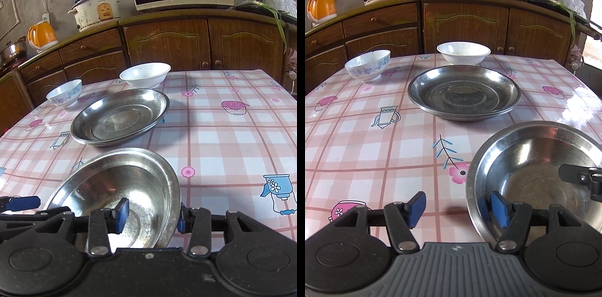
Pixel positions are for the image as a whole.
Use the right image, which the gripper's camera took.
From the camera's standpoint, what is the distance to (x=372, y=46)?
63.5 cm

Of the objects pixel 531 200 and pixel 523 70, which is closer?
pixel 531 200

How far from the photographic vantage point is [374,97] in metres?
0.342

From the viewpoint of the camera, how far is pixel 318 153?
231mm

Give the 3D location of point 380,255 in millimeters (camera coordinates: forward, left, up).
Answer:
(50, 28, -39)

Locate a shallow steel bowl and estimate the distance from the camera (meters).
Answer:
(539, 182), 0.170 meters

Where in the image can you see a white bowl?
(464,53)

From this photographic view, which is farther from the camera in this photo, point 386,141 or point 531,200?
point 386,141

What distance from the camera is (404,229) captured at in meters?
0.069

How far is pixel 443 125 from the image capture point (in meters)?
0.273

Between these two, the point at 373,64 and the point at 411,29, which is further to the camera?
the point at 411,29

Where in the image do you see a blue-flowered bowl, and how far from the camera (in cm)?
(367, 65), 33.2 cm

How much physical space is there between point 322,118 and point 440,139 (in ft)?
0.936

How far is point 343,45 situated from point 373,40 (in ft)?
0.545

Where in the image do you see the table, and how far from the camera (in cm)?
(344, 142), 25.1 cm

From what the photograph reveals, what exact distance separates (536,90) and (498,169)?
0.310 metres

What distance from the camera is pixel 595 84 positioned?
1.431 metres

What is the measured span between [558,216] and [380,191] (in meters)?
0.191

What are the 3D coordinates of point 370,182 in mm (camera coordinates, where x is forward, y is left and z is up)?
(202, 110, -43)

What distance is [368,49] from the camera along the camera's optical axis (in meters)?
0.641

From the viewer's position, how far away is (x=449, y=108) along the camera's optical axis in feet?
0.977
